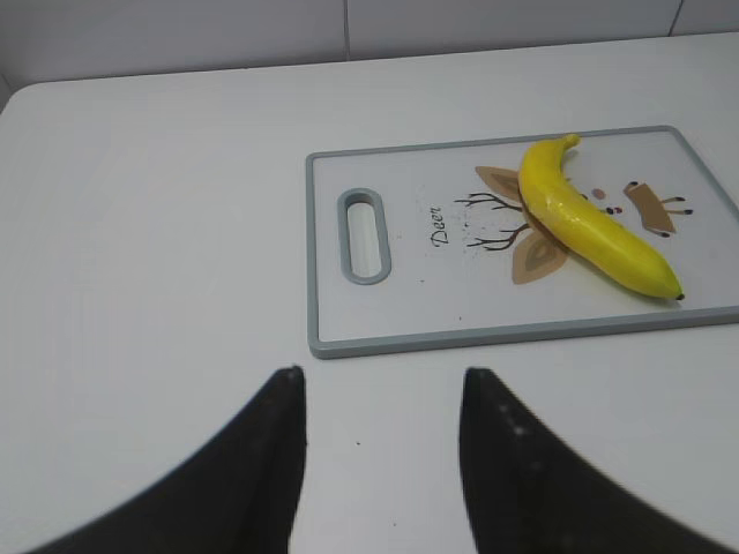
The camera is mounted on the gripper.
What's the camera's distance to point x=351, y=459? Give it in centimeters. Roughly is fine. ~36 cm.
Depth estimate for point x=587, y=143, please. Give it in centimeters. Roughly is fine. ~55 cm.
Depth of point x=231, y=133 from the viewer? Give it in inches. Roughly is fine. ~23 in.
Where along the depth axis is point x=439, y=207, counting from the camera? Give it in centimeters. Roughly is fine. ~50 cm.
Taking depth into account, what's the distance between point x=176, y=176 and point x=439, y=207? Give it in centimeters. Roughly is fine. ~25 cm.
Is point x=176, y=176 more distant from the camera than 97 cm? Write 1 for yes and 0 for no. 0
